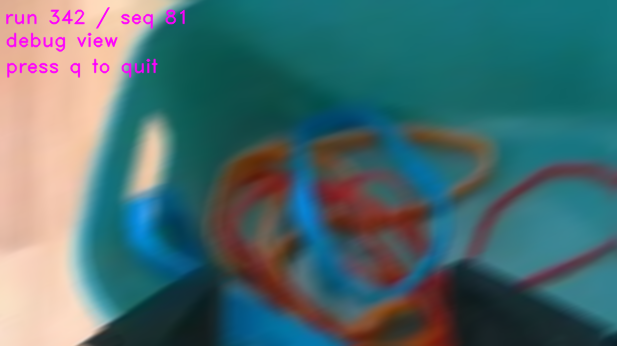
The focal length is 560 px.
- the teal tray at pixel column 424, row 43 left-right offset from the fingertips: 29mm right
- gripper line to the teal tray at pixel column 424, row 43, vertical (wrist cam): 39mm up
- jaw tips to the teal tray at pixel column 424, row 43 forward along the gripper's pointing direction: 68mm
